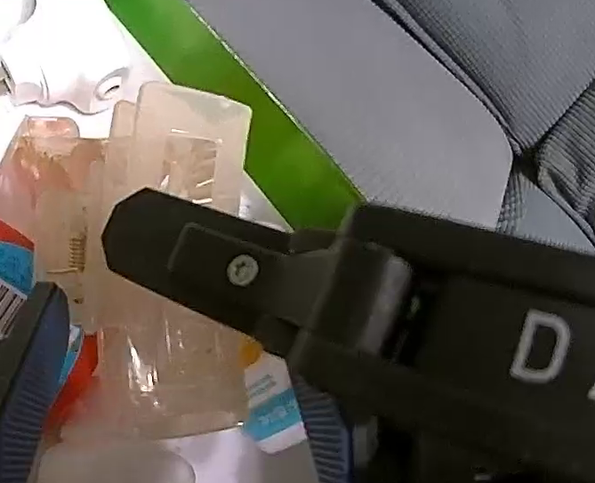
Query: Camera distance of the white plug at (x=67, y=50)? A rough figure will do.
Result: The white plug at (x=67, y=50) appears at a camera distance of 20 centimetres.
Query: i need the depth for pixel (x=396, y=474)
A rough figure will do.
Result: The camera is separated from pixel (x=396, y=474) by 7 centimetres.
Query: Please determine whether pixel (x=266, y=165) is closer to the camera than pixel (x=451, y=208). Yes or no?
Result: Yes.
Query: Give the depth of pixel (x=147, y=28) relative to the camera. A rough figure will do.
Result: Pixel (x=147, y=28) sits 22 centimetres from the camera.
